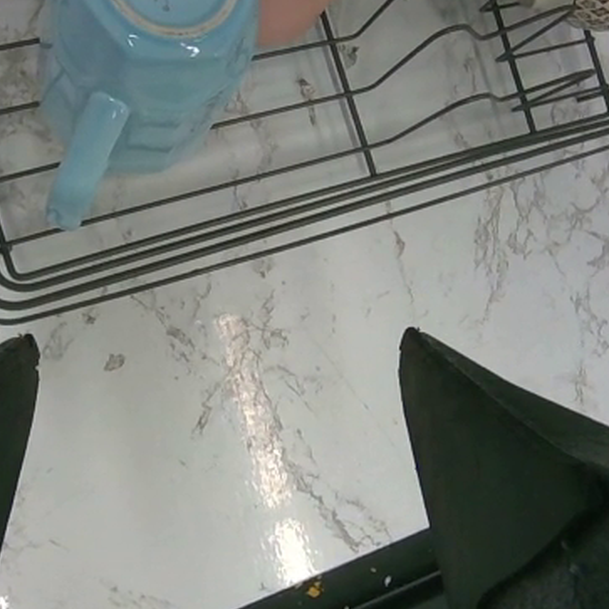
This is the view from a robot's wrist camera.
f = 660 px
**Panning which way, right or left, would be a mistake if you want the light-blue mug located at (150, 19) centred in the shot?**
right

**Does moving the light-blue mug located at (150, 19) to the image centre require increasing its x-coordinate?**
yes

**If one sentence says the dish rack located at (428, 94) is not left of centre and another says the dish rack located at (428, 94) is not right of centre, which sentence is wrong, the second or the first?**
the second

